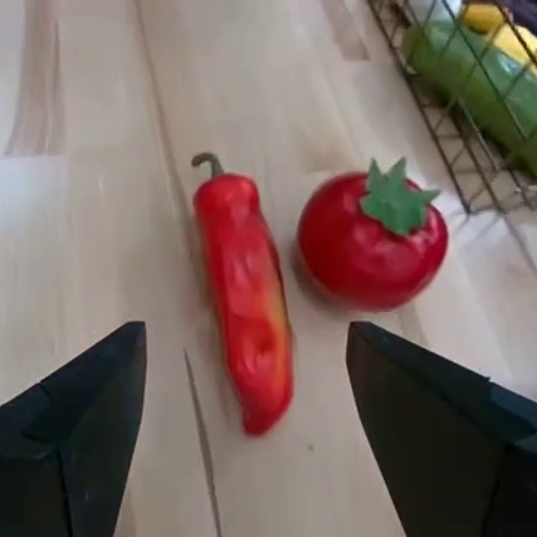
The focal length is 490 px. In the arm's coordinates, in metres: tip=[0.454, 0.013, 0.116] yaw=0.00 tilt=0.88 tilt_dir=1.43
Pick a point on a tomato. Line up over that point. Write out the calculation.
Tomato: at (373, 231)
Spot straight below the gripper: (188, 439)
Gap right in the picture ~ 0.070 m
Gap up in the picture ~ 0.077 m
Picture right, in the arm's axes = (cos(yaw), sin(yaw)) = (cos(0.00), sin(0.00)) = (1.000, 0.000)
Picture up, in the arm's axes = (-sin(yaw), cos(yaw)) = (0.000, 1.000)
Move = gap right * picture right + gap up * picture up = 0.070 * (1.000, 0.000) + 0.077 * (0.000, 1.000) = (0.070, 0.077) m
Target = tip + move = (0.454, 0.013) + (0.070, 0.077) = (0.524, 0.090) m
Distance to move = sqrt(0.070**2 + 0.077**2) = 0.104 m
Lined up before the move (within 0.02 m)? 0.104 >= 0.02, so no
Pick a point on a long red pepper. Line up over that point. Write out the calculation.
Long red pepper: at (240, 254)
Spot straight below the gripper: (188, 439)
Gap right in the picture ~ 0.017 m
Gap up in the picture ~ 0.074 m
Picture right, in the arm's axes = (cos(yaw), sin(yaw)) = (cos(0.00), sin(0.00)) = (1.000, 0.000)
Picture up, in the arm's axes = (-sin(yaw), cos(yaw)) = (0.000, 1.000)
Move = gap right * picture right + gap up * picture up = 0.017 * (1.000, 0.000) + 0.074 * (0.000, 1.000) = (0.017, 0.074) m
Target = tip + move = (0.454, 0.013) + (0.017, 0.074) = (0.471, 0.087) m
Distance to move = sqrt(0.017**2 + 0.074**2) = 0.076 m
Lined up before the move (within 0.02 m)? 0.076 >= 0.02, so no
